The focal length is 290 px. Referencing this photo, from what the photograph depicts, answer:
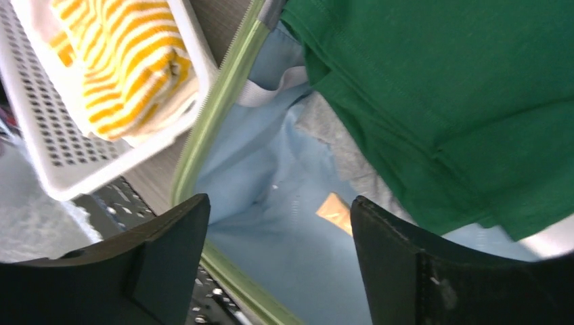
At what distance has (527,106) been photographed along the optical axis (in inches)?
7.91

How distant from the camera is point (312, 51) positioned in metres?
0.231

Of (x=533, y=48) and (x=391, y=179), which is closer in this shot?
(x=533, y=48)

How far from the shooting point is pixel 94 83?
1.113ft

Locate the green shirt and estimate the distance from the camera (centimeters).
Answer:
(440, 101), 21.2 centimeters

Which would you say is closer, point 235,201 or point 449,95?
point 449,95

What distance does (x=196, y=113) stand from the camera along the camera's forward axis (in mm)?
259

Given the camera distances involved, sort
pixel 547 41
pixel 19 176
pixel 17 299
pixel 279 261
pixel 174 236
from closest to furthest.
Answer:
1. pixel 17 299
2. pixel 174 236
3. pixel 547 41
4. pixel 279 261
5. pixel 19 176

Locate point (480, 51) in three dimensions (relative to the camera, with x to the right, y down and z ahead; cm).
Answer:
(13.6, -7.9, 19.9)

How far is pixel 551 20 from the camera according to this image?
18.4 centimetres

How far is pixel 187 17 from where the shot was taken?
260mm

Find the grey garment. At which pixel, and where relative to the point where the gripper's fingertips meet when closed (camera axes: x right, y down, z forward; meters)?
(342,149), offset (0.056, -0.033, 0.118)

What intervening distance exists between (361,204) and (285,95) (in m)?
0.176

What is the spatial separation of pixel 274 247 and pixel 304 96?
158mm

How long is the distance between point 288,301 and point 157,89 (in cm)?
25.0

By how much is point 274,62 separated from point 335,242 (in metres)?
0.194

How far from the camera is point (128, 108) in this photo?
0.320 metres

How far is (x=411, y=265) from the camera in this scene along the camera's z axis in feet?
0.260

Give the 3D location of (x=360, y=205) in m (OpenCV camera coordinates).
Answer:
(0.035, 0.018, 0.132)
